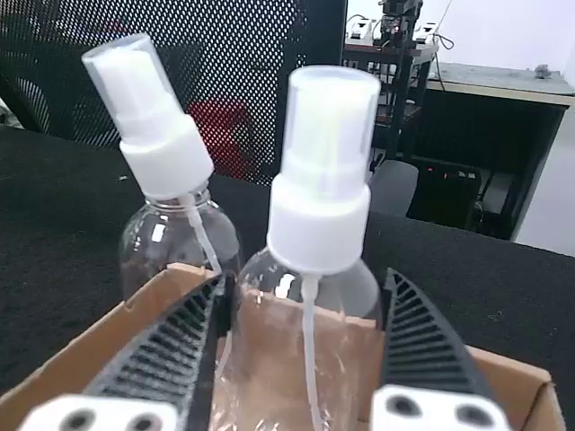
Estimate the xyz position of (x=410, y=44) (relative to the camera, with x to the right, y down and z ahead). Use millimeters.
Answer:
(329, -431, 1049)

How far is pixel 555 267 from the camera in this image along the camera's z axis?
27.3 centimetres

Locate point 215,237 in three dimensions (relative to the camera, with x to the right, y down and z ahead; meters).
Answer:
(-0.022, 0.008, 0.137)

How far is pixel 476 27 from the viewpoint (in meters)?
1.51

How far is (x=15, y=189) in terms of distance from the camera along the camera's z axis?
1.113ft

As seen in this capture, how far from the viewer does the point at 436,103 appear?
148.4cm

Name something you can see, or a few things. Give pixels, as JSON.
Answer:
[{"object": "capped bottle", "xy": [287, 345]}]

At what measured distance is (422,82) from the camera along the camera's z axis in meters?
1.30

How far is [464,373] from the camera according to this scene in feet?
0.29

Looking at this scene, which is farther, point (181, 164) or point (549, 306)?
point (549, 306)

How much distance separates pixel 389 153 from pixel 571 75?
769mm

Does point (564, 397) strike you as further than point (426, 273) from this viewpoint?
No

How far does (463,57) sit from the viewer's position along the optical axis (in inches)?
62.32

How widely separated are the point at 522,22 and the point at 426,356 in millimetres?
1723

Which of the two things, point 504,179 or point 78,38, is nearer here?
point 78,38

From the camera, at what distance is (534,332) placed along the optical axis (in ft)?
0.72

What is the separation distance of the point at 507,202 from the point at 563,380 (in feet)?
5.02

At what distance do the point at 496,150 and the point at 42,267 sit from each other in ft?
5.09
